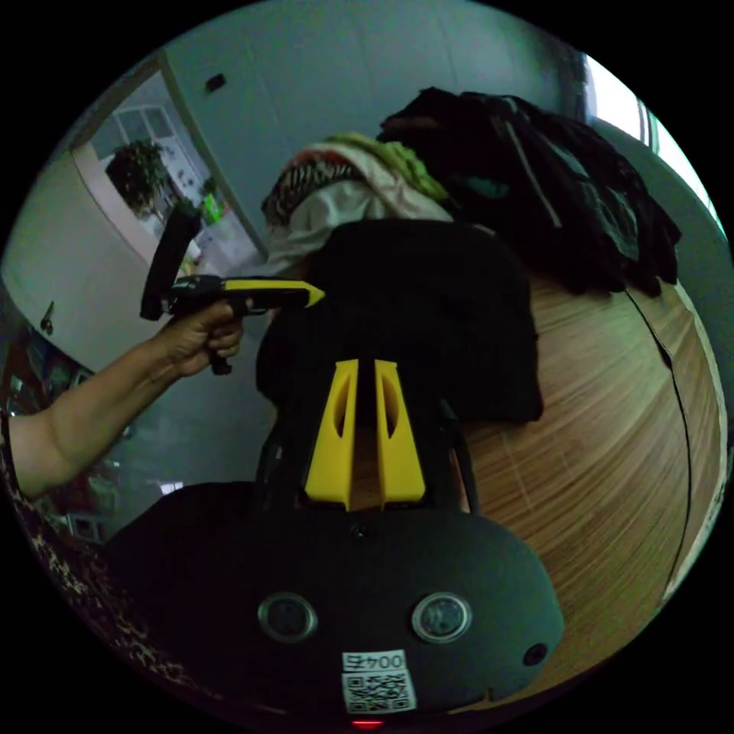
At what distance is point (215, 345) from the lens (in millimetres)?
189
